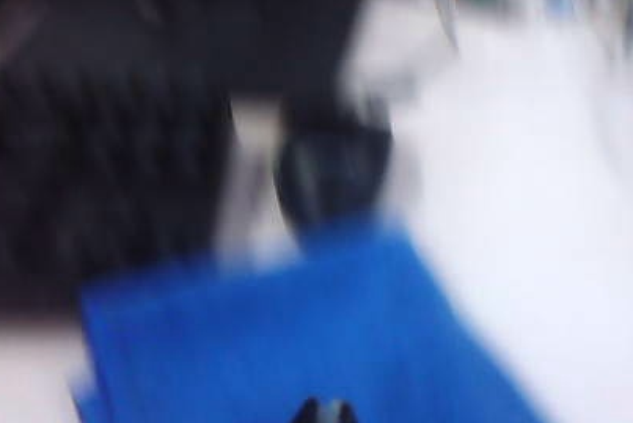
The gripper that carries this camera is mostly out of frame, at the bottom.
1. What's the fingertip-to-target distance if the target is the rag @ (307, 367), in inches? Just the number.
7.6
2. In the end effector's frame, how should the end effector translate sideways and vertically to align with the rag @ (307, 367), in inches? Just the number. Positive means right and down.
(-1.1, 5.4)
